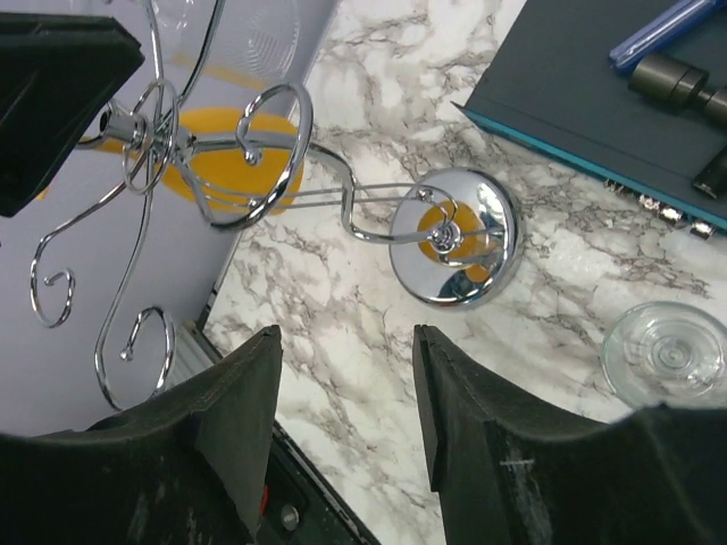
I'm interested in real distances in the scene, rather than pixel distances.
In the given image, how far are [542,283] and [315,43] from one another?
48.5 centimetres

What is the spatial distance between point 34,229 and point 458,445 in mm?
643

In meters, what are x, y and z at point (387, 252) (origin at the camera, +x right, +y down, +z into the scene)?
(0.024, -0.027, 0.518)

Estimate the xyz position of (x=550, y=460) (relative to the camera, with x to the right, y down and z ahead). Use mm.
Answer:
(19, 19, 46)

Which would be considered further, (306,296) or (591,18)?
(306,296)

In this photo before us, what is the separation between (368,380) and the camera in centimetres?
51.3

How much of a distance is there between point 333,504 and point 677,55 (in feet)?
1.793

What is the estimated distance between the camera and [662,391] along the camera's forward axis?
0.274m

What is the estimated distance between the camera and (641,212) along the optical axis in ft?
1.194

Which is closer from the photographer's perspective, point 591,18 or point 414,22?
point 591,18

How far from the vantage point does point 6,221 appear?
525mm

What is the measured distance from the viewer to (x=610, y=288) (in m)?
0.372

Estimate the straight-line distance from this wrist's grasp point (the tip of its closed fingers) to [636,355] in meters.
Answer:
0.226

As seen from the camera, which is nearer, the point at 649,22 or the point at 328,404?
the point at 649,22

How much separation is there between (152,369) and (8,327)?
238 millimetres

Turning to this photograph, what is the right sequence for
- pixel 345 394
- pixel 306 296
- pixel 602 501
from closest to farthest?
pixel 602 501 → pixel 345 394 → pixel 306 296

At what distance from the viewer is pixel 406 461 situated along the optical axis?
0.471 meters

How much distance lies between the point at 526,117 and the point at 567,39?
70 mm

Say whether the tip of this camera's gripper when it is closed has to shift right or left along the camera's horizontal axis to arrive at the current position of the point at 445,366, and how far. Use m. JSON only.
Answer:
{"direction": "right", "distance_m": 0.024}

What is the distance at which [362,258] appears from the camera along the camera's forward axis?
54.0 cm

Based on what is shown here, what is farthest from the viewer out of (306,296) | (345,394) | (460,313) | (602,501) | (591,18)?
(306,296)

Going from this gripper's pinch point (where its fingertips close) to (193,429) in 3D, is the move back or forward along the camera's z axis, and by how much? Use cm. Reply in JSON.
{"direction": "back", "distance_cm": 7.4}

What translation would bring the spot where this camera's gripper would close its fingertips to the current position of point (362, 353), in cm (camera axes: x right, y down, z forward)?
(0.1, 7.2, 37.4)

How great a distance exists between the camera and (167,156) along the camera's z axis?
0.224 m

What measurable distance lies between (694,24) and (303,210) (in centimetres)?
44.8

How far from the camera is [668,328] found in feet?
0.932

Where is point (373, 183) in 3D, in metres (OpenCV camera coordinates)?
(0.007, -0.113, 0.543)
